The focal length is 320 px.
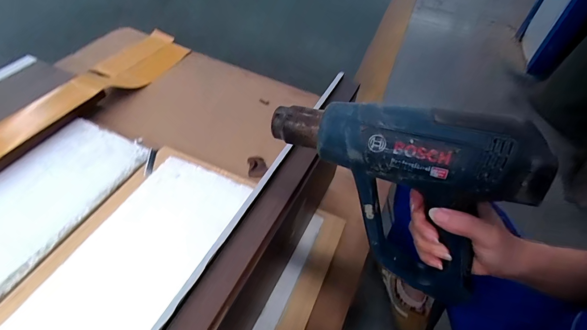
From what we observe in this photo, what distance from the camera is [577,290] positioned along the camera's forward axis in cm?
30.9

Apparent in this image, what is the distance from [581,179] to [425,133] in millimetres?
1416

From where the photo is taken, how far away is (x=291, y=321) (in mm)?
616

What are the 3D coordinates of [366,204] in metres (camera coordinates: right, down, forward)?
(0.071, 0.039, 0.316)

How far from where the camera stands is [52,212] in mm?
802

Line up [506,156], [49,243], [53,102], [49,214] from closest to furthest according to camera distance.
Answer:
[506,156]
[49,243]
[49,214]
[53,102]

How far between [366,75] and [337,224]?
36.38 inches

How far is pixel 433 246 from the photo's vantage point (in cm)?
30.3

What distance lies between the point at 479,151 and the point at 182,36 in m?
2.233

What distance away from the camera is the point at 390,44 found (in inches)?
46.94

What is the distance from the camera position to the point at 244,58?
2.057 m

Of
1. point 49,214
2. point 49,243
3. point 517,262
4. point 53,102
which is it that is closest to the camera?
point 517,262

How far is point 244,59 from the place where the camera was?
2053mm

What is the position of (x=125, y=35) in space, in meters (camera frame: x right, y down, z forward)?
(-0.586, -0.455, 1.125)

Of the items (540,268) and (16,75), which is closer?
(540,268)

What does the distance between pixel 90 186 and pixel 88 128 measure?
0.165 metres

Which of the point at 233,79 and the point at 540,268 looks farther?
the point at 233,79

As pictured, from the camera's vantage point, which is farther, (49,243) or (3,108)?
(3,108)

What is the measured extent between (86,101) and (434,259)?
40.47 inches

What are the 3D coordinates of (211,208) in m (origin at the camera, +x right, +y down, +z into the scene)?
(-0.191, 0.103, 0.751)

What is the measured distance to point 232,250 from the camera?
42.7 centimetres

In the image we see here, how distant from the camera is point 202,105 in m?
1.048

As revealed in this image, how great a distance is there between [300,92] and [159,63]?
505 millimetres
